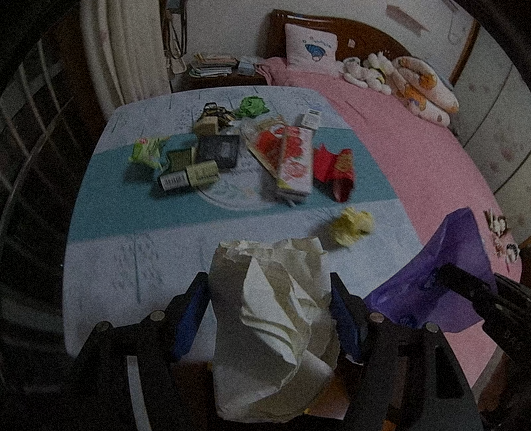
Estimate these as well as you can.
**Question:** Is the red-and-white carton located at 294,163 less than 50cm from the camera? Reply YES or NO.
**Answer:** YES

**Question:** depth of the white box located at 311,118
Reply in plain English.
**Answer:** Close to 45.1cm.

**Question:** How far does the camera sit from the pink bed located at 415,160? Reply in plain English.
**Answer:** Depth: 70.7cm.

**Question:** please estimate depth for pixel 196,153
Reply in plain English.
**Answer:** 30.9cm.

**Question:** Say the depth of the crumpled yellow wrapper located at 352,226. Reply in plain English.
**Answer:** Estimated at 27.3cm.

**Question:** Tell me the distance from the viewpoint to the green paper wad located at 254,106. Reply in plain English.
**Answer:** 39.8cm from the camera.

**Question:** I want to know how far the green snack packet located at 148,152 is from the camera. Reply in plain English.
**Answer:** Roughly 26.2cm.

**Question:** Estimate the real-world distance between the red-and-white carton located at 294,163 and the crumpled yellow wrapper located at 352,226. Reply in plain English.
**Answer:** About 13.5cm.

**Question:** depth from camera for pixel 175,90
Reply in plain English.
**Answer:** Somewhere near 106.1cm.

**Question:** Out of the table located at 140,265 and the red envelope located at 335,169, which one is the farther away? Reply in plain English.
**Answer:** The red envelope.

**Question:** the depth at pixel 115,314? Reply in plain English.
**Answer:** Close to 19.7cm.

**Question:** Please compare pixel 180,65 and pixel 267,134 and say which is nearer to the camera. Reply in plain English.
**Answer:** The closer one is pixel 267,134.

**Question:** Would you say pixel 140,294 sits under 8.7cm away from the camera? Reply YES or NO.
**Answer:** NO

